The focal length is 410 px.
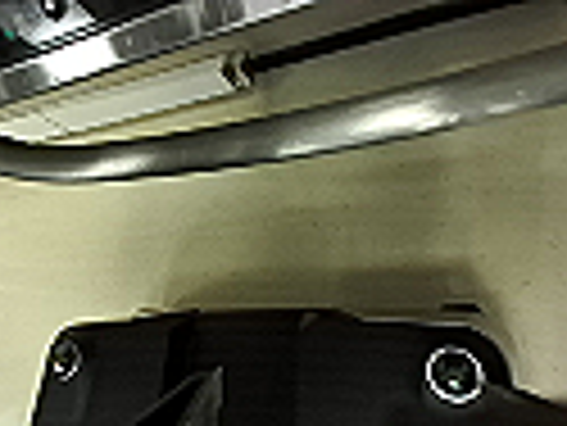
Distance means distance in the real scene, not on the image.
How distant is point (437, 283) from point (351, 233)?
182 millimetres

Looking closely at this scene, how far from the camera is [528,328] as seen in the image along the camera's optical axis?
0.651 m

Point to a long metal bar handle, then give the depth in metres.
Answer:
[365, 120], 0.191 metres

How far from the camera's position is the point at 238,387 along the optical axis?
1.813ft

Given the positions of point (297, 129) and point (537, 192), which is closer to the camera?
point (297, 129)

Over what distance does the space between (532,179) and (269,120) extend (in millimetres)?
666

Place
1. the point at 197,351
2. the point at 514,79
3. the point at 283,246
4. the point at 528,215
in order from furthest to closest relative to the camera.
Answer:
the point at 283,246
the point at 528,215
the point at 197,351
the point at 514,79

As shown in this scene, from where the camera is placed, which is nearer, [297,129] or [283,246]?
[297,129]

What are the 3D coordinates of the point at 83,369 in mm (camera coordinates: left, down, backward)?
(295, 232, -612)

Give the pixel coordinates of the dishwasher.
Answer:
[124, 56]

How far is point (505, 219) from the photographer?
2.326 ft

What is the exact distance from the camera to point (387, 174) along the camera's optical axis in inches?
31.78

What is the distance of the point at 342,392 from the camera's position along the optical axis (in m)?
0.458

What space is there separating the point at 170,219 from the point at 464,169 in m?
0.649

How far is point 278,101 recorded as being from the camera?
37.43 inches

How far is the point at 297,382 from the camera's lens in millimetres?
515

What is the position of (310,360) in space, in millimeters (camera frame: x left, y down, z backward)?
(-32, 174, -483)

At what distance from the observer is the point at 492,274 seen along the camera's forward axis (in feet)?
2.269

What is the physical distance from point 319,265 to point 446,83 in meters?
0.645
